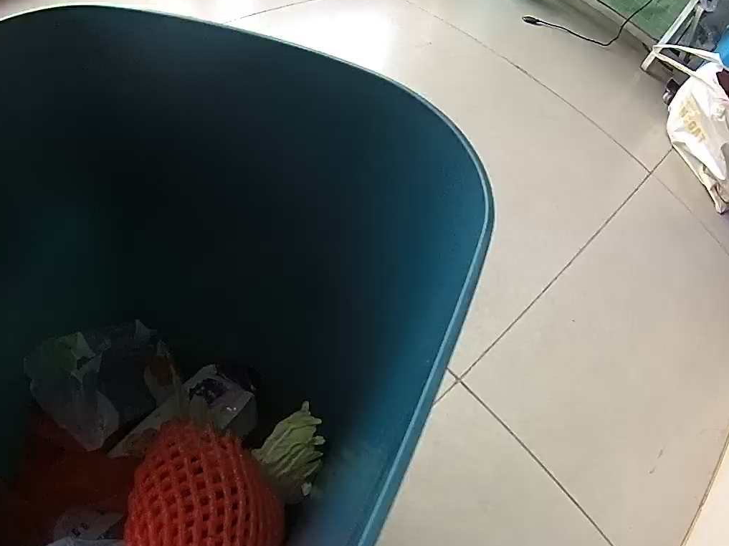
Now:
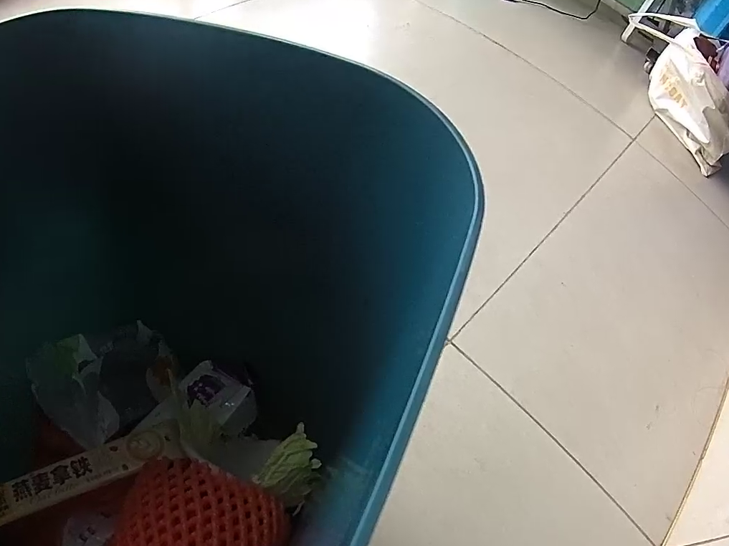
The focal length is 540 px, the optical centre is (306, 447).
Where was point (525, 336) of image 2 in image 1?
[533, 374]
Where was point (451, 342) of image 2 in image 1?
[460, 381]
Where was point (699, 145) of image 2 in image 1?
[715, 181]
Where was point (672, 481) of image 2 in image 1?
[671, 526]
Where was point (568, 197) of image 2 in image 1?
[583, 231]
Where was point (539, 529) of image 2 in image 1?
out of view
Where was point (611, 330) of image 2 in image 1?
[619, 371]
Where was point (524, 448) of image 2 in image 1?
[526, 490]
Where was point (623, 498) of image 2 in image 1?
[621, 543]
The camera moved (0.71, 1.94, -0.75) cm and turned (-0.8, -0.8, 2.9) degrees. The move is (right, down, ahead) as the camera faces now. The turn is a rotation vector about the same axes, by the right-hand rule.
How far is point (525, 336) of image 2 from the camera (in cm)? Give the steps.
Match in image 1: (533, 374)
Lens distortion: too large to triangulate
Depth by eye ≈ 45.1 cm
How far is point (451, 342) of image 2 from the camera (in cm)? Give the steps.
Match in image 1: (460, 381)
Lens distortion: small
Without the rotation = (460, 381) rotated by (0.8, 0.8, -2.9) degrees = (465, 365)
Shift in y = 365 - 342 = 23 px
Pixels from centre = 365 - 447 = -82 px
Depth = (focal length · move down - pixels from centre · move ahead) / shift = (540 · 1.94 - (-82) · (-0.75)) / 23 = (1047.6 - 61.5) / 23 = 986.1 / 23 = 42.9 cm
